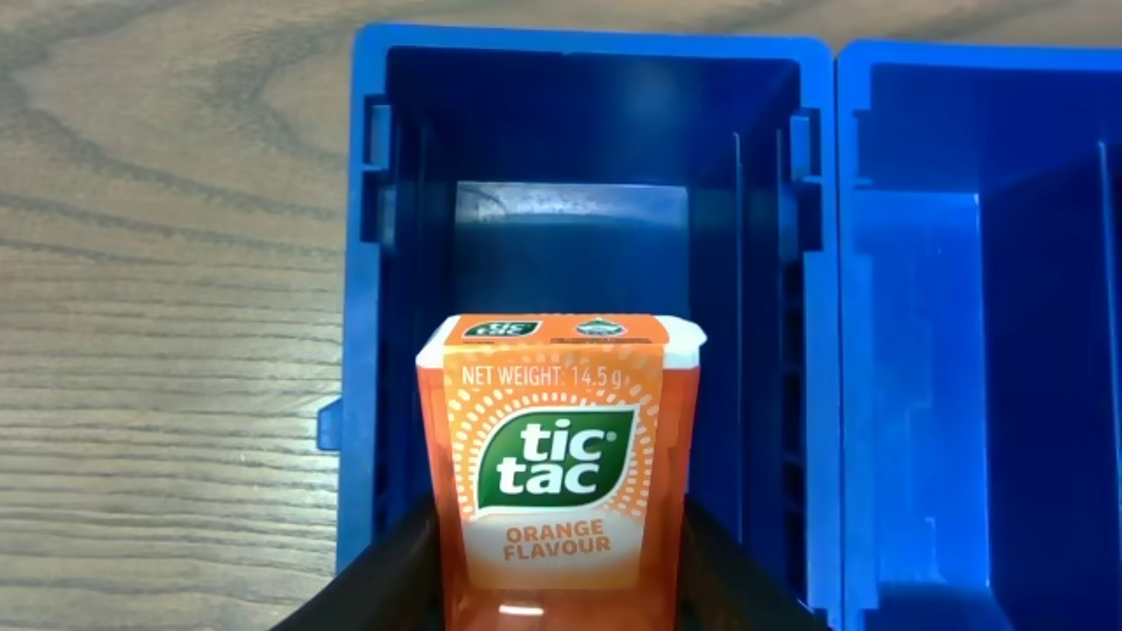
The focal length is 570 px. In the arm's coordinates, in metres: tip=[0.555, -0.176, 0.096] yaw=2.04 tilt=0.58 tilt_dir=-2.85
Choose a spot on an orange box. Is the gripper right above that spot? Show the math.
Orange box: pixel (565, 460)
Spot straight below the gripper: (550, 527)
Error right in the image ≈ 0.001 m
Error up in the image ≈ 0.014 m
Image right, in the arm's axes = (cos(yaw), sin(yaw)) = (cos(2.04), sin(2.04)) = (-0.452, 0.892)
Image up, in the arm's axes = (-sin(yaw), cos(yaw)) = (-0.892, -0.452)
Move = error right * image right + error up * image up = 0.001 * (-0.452, 0.892) + 0.014 * (-0.892, -0.452) = (-0.013, -0.005) m
New position = tip + move = (0.555, -0.176) + (-0.013, -0.005) = (0.542, -0.181) m
Distance to move = sqrt((-0.013)^2 + (-0.005)^2) = 0.014 m
Lined up (within 0.02 m)? 0.014 < 0.02, so yes
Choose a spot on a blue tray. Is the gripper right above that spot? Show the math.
Blue tray: pixel (360, 316)
Spot straight below the gripper: (550, 527)
Error right in the image ≈ -0.037 m
Error up in the image ≈ 0.037 m
Image right, in the arm's axes = (cos(yaw), sin(yaw)) = (cos(2.04), sin(2.04)) = (-0.452, 0.892)
Image up, in the arm's axes = (-sin(yaw), cos(yaw)) = (-0.892, -0.452)
Move = error right * image right + error up * image up = -0.037 * (-0.452, 0.892) + 0.037 * (-0.892, -0.452) = (-0.016, -0.050) m
New position = tip + move = (0.555, -0.176) + (-0.016, -0.050) = (0.539, -0.226) m
Distance to move = sqrt((-0.016)^2 + (-0.050)^2) = 0.052 m
Lined up (within 0.02 m)? 0.052 >= 0.02, so no
